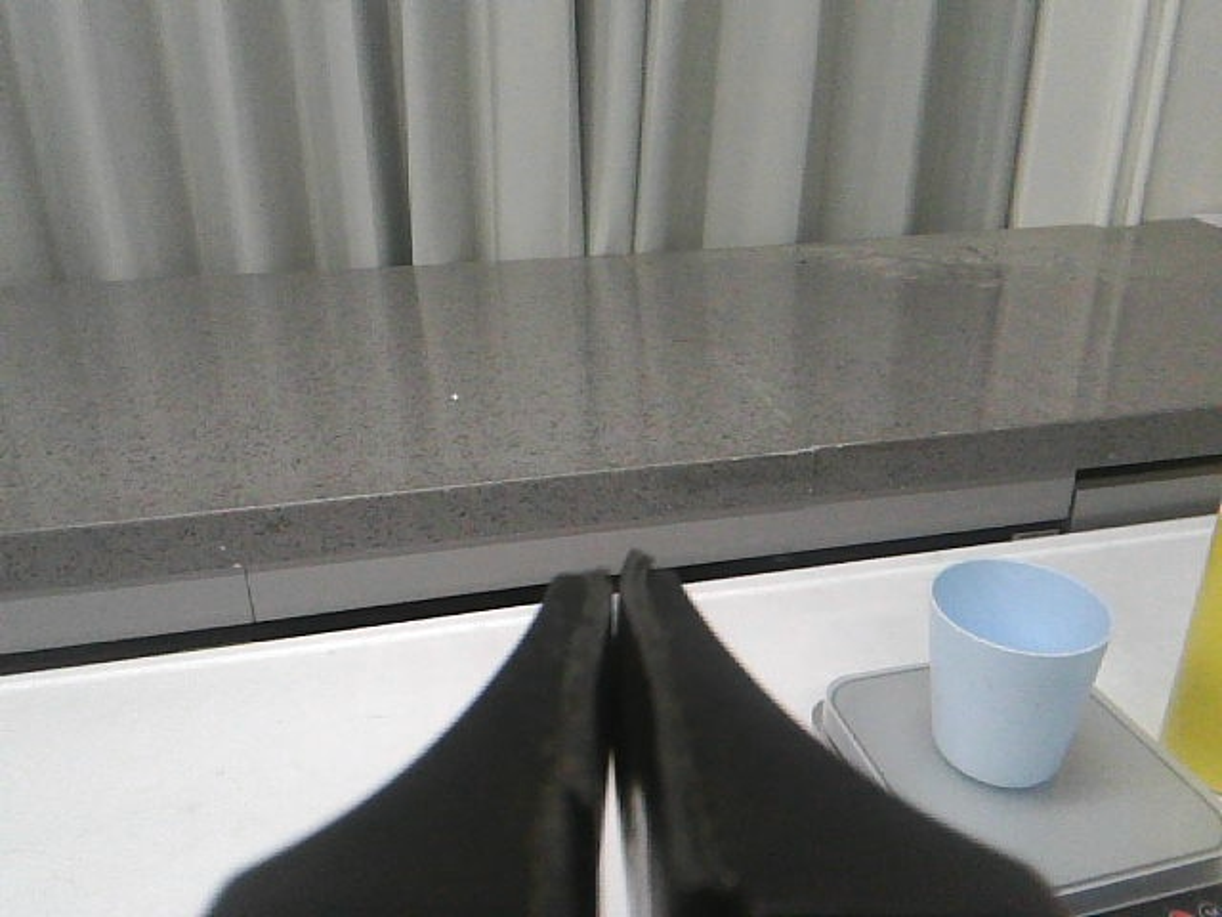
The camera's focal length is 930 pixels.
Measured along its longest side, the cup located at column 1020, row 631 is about 10.1 centimetres.
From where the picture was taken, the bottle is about 47.2 centimetres away.
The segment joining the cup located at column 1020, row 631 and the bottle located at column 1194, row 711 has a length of 11.0 centimetres.
